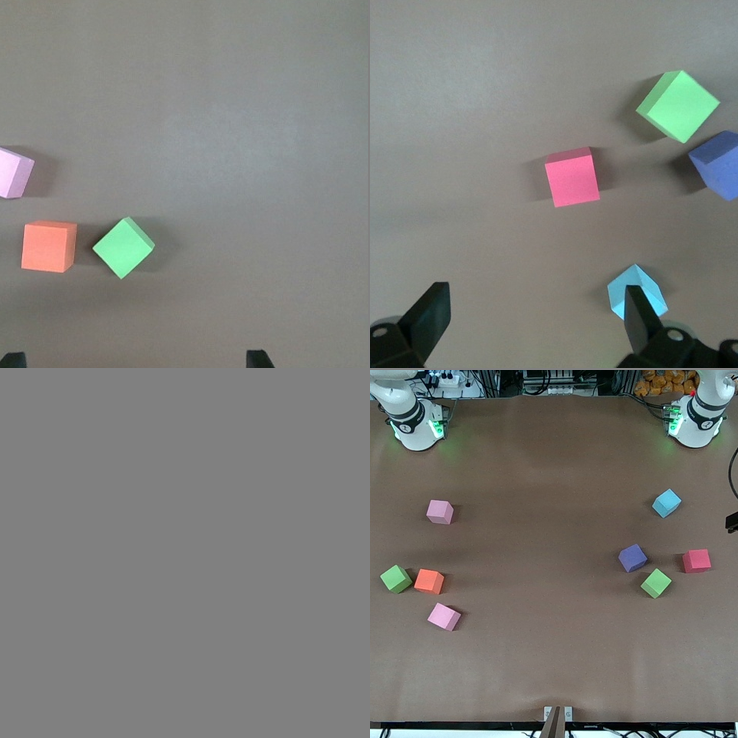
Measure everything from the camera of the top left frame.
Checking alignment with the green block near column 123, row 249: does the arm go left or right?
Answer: Left, as far as I can tell.
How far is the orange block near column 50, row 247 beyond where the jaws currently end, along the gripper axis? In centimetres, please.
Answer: 34.9 centimeters.
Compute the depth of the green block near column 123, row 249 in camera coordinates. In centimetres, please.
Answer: Looks like 51.1 centimeters.
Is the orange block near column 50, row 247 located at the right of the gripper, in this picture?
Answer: no
